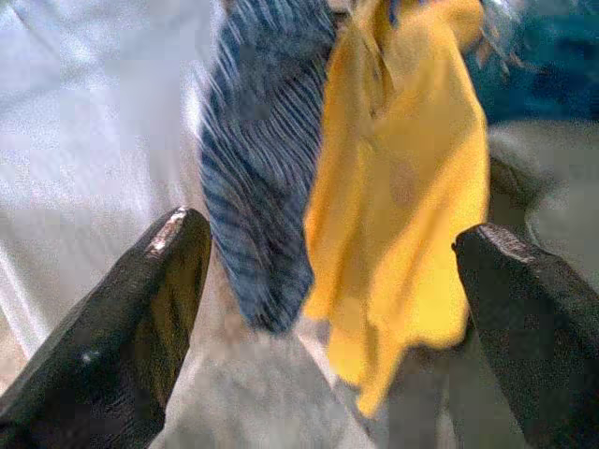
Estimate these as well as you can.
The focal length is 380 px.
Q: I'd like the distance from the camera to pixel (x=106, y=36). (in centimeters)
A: 41.7
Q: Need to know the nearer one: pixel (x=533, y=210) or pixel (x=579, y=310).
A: pixel (x=579, y=310)
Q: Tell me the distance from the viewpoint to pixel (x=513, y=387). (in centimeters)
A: 7.8
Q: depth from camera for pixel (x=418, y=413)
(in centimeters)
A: 78.7
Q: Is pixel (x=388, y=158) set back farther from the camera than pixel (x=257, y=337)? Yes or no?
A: no
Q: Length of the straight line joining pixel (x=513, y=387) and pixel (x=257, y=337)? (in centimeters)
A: 86.5
